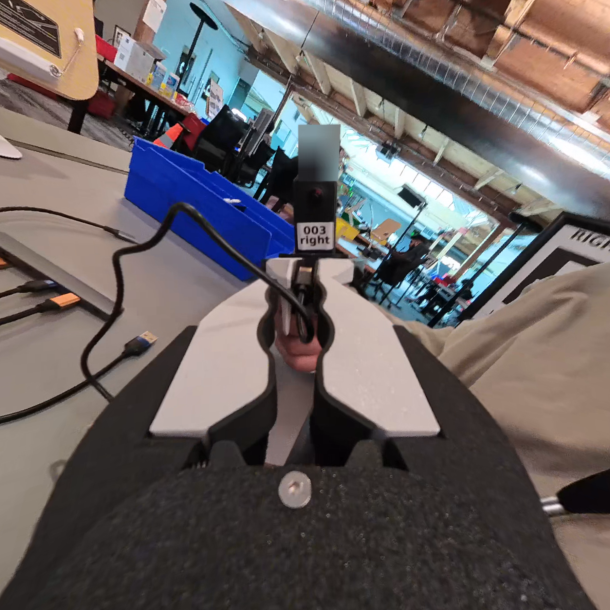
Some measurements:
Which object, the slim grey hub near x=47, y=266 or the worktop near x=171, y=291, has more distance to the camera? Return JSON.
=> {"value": "worktop"}
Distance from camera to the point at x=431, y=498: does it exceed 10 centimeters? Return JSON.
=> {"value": false}
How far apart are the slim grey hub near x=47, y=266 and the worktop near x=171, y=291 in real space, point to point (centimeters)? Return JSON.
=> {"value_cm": 12}
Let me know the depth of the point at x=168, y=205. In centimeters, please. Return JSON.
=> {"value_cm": 46}
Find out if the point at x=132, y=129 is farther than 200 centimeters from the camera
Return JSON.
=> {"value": true}
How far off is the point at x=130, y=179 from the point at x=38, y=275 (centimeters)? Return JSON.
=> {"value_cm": 31}
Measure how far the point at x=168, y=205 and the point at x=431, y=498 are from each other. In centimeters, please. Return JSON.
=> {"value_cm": 53}
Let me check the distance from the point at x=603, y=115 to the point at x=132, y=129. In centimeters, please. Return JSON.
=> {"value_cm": 612}
